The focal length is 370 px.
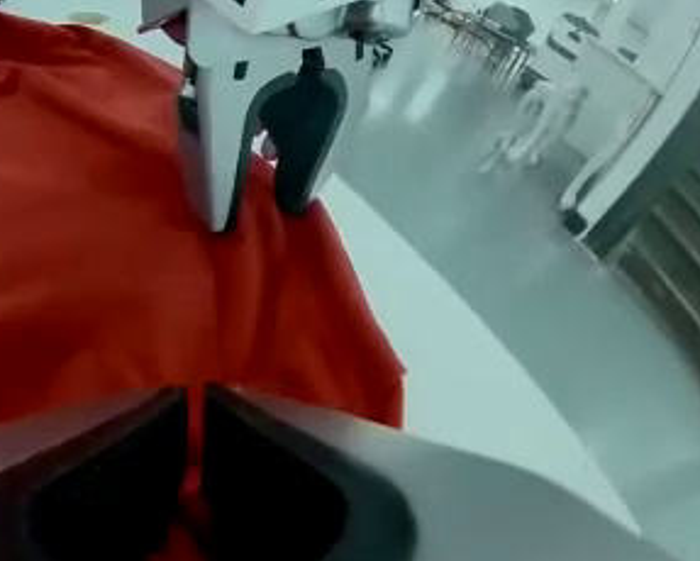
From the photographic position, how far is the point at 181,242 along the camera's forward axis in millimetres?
170

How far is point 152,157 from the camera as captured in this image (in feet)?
0.63

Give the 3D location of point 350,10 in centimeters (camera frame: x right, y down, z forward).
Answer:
(0.7, -10.1, 12.3)

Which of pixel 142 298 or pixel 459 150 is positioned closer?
pixel 142 298

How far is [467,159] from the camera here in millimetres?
1883

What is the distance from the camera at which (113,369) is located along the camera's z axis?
12.2cm

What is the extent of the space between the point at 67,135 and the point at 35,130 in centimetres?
2.3

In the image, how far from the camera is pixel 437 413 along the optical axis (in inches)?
7.92

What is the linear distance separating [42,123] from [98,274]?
5.31 inches

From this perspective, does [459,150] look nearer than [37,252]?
No

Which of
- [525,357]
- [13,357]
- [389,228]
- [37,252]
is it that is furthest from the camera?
[525,357]

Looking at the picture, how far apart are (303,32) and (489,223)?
1556 millimetres

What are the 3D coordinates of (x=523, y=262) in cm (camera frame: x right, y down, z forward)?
(66.8, -5.3, 149.4)

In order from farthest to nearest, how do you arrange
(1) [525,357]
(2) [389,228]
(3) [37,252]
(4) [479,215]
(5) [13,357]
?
(4) [479,215]
(1) [525,357]
(2) [389,228]
(3) [37,252]
(5) [13,357]

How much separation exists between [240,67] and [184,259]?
94 millimetres

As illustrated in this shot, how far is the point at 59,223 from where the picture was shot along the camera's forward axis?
0.14 meters

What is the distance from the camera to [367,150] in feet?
4.95

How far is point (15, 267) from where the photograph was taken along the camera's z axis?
0.12 m

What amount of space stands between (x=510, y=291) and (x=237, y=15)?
4.581 feet

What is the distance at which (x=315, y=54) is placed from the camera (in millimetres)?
153

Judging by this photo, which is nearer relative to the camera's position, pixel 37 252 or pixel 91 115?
pixel 37 252

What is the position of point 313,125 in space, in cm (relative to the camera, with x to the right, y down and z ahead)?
(-1.6, -8.4, 19.3)

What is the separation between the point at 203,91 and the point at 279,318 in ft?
0.35
